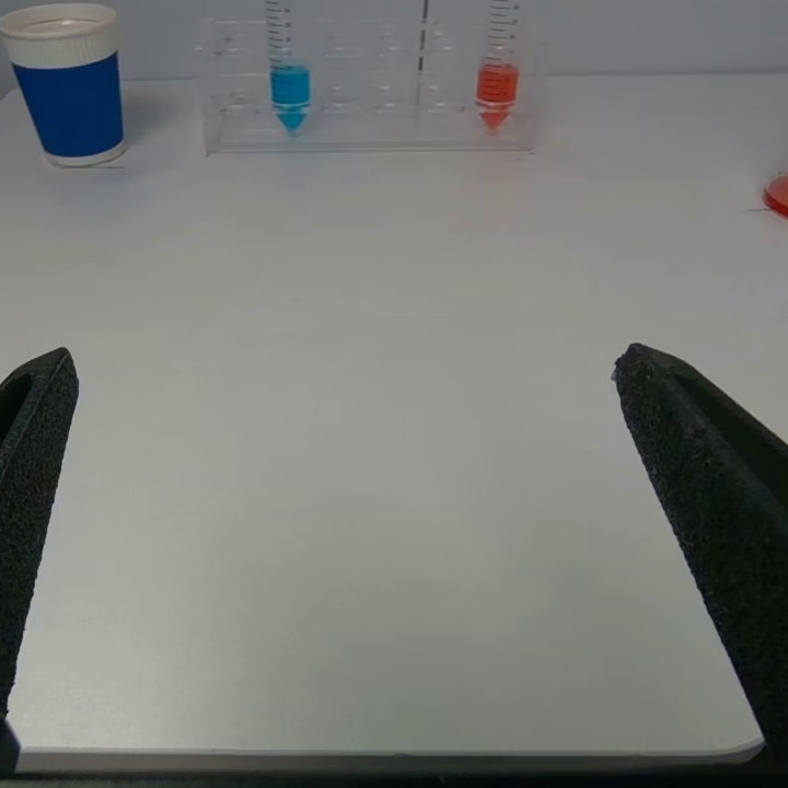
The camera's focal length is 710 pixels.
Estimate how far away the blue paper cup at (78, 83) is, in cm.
47.8
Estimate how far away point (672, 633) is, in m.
0.229
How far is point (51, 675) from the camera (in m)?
0.224
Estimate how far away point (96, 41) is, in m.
0.460
